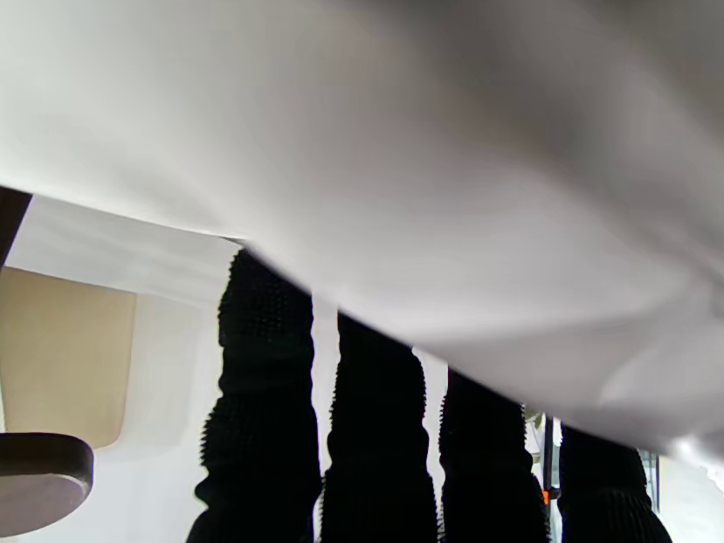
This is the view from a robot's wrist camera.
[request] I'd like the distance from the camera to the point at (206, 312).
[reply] 0.455 m
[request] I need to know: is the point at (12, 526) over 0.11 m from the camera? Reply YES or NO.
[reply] YES
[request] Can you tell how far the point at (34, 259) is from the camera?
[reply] 0.371 m
